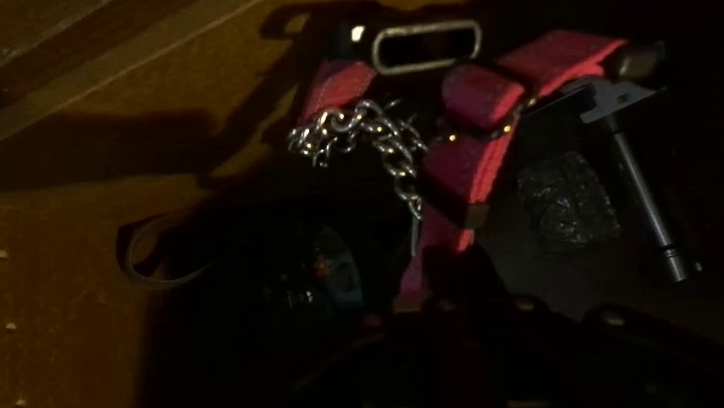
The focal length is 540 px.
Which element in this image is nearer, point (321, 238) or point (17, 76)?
point (17, 76)

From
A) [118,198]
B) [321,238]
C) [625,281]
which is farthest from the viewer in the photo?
[625,281]

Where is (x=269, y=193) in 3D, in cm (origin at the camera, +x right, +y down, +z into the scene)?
(-5.6, -0.6, 32.5)

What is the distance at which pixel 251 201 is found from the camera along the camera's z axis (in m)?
0.329

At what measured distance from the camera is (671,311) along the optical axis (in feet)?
1.439

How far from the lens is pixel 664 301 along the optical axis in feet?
1.443

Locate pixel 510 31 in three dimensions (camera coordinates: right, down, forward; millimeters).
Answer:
(63, -74, 232)

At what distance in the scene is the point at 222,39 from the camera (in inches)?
7.19

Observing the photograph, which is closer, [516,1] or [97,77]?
[97,77]

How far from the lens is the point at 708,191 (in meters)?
0.397

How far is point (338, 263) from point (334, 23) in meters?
0.201

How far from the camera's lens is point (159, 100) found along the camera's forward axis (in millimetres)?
204

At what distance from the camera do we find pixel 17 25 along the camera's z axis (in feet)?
0.584

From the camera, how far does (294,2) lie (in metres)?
0.176

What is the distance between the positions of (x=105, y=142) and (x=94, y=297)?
97mm

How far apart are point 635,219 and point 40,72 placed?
41.3 cm

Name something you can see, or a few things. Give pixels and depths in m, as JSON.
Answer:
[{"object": "crinkled dark packet", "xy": [565, 204], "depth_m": 0.442}, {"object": "shelf", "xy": [229, 45], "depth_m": 0.186}, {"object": "thin metal rod", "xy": [646, 193], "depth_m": 0.410}]

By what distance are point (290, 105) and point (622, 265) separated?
33.9 centimetres
